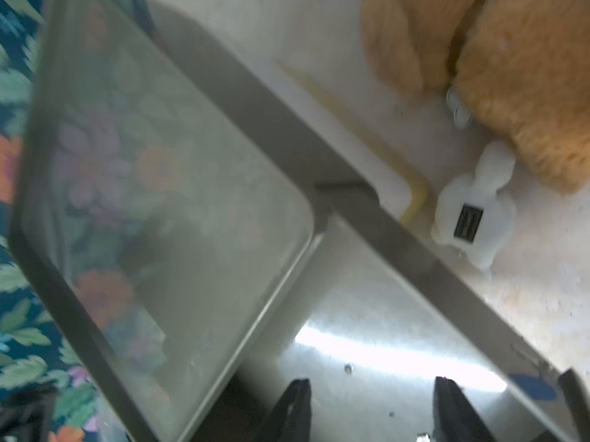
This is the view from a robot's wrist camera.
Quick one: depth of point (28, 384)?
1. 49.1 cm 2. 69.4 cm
2

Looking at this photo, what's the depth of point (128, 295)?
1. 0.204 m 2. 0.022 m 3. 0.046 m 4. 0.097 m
1

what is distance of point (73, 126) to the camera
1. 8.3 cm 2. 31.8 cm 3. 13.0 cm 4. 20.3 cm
4

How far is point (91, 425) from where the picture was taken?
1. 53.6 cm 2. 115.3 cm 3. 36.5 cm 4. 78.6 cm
4

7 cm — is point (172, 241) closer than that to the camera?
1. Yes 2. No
2

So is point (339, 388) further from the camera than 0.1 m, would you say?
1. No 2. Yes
2

